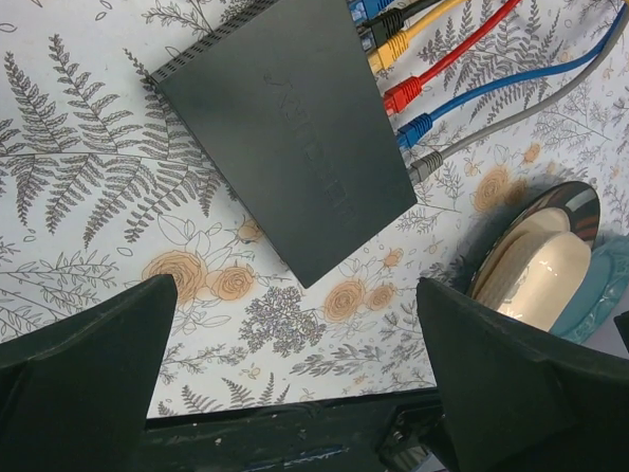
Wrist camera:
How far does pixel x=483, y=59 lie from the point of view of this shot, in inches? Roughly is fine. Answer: 12 inches
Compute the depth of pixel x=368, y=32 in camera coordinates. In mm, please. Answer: 224 millimeters
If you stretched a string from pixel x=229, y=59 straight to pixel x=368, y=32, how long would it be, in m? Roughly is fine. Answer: 0.08 meters
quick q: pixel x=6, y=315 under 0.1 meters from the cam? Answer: nope
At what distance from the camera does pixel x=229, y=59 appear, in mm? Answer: 188 millimeters
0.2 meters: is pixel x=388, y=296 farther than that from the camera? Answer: yep
